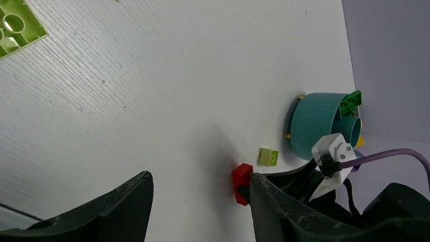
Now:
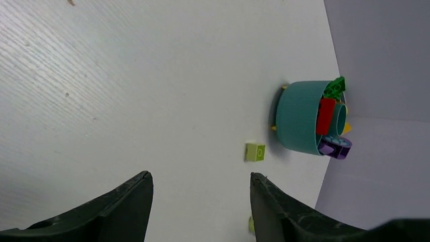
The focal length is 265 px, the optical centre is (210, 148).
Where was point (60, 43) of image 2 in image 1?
[102, 34]
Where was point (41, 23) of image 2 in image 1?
[88, 15]
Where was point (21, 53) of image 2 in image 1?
[69, 40]
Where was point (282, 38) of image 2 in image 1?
[302, 49]
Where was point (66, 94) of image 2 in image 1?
[103, 81]
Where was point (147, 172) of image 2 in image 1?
on the gripper
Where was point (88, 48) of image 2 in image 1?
[126, 42]
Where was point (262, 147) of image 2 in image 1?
[276, 153]
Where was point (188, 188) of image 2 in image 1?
[202, 184]
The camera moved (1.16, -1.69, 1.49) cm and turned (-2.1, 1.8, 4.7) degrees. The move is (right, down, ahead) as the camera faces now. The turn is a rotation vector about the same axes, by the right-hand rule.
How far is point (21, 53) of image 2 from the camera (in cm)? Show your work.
Same point in image 1: (69, 40)
Lens distortion: small
Corrected for the turn = (69, 40) rotated by (2.1, -1.8, -4.7) degrees = (47, 39)
Parallax in x = 47 − 21 = 26 px
Pixels from centre = 47 − 210 = -163 px
Depth = (focal length × move right − pixels from centre × move ahead) / parallax = (265 × 1.16 − (-163) × 1.49) / 26 = (307.4 − (-242.87)) / 26 = 550.27 / 26 = 21.2 cm
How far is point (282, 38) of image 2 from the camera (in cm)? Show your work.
Same point in image 1: (302, 49)
Lens distortion: small
Corrected for the turn = (302, 49) rotated by (2.1, -1.8, -4.7) degrees = (285, 32)
Parallax in y = 32 − 38 = -6 px, too small to triangulate
Depth by eye ≈ 52.1 cm
